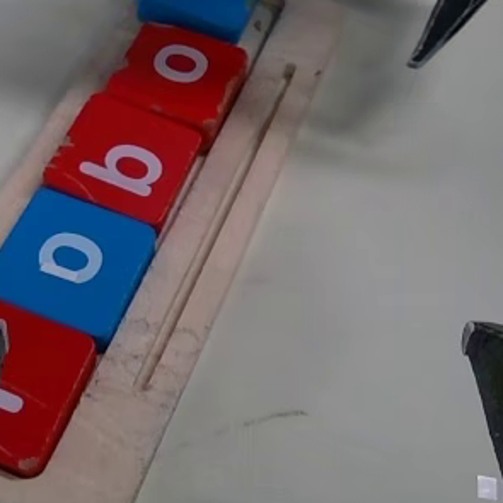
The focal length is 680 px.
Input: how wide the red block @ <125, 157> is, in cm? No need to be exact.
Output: 3
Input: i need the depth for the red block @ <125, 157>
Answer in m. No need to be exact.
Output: 0.16
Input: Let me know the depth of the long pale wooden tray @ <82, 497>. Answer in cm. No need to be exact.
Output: 13
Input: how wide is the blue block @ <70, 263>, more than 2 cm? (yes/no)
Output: Yes
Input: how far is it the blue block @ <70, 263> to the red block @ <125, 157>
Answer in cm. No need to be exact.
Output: 3
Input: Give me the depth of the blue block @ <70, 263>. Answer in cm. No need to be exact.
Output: 15
